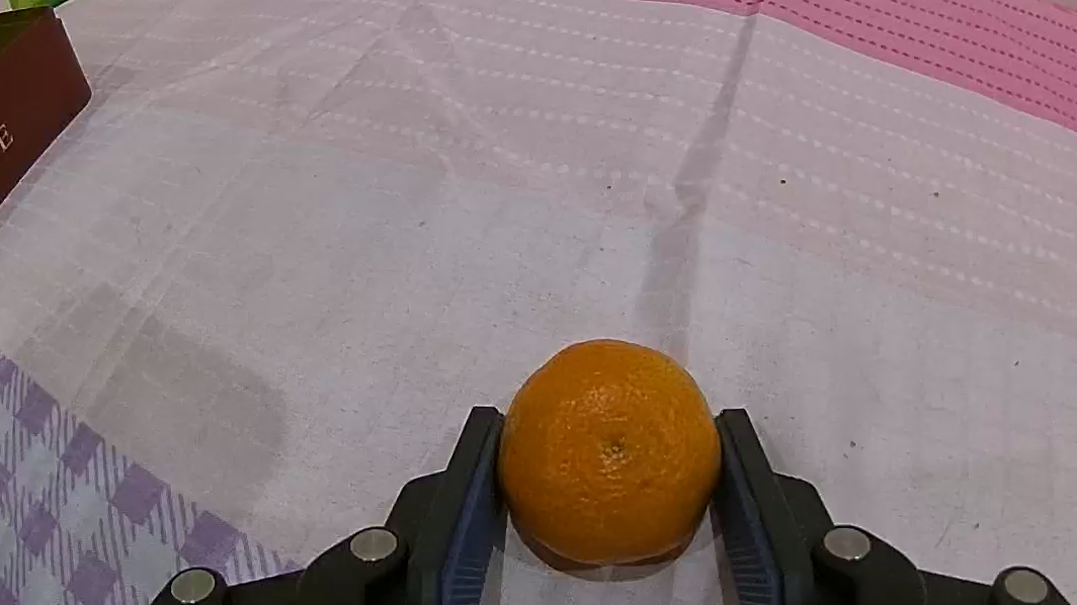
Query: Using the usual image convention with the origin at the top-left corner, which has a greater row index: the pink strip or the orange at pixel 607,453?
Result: The orange.
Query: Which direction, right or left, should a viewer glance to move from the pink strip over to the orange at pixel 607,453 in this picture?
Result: Left.
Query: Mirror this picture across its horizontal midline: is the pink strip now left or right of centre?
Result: Right.
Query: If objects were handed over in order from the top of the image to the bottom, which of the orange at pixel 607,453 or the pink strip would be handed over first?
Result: The pink strip.
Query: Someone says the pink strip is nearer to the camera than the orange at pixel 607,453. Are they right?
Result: No.
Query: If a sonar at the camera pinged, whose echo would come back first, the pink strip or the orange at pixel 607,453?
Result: The orange.
